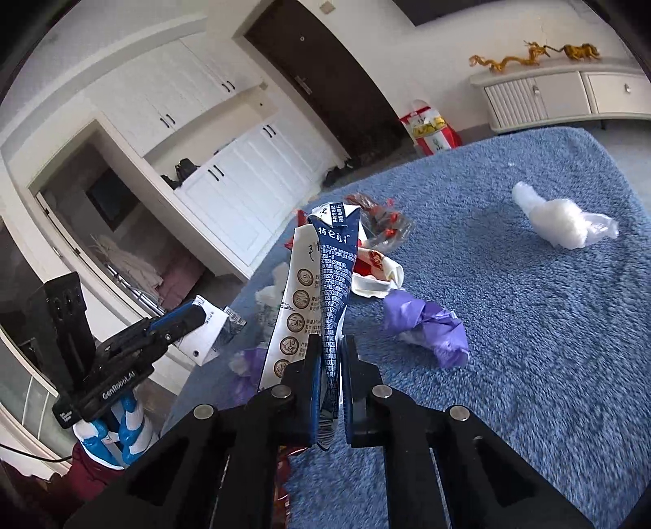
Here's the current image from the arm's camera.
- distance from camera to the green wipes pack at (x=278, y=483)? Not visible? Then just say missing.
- missing
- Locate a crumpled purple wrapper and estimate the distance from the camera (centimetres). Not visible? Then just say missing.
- (x=427, y=325), 14.4 cm
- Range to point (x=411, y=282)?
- Roughly 20.3 cm
